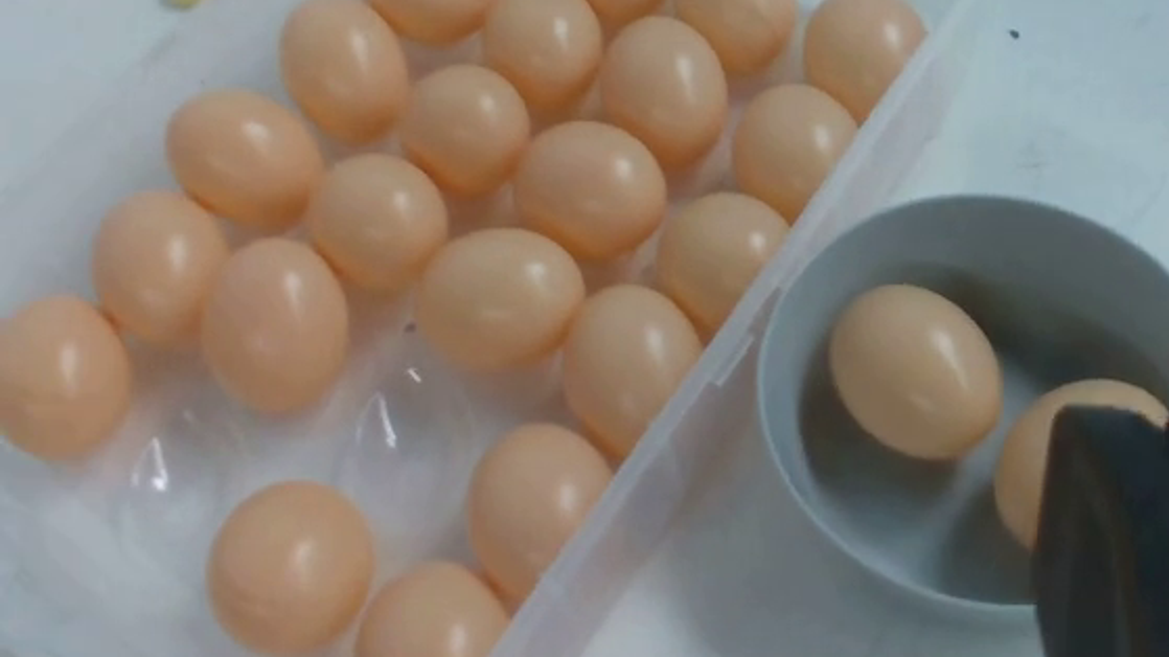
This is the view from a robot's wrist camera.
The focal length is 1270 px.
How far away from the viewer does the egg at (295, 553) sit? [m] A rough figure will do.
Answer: 0.34 metres
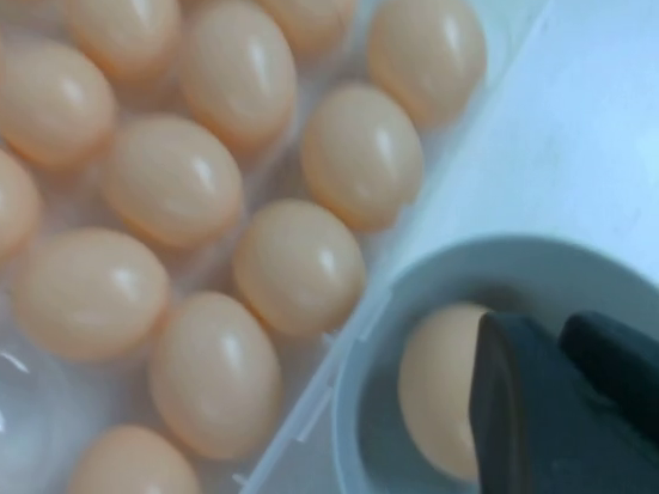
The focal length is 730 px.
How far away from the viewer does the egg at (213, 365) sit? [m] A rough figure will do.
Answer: 0.24 metres
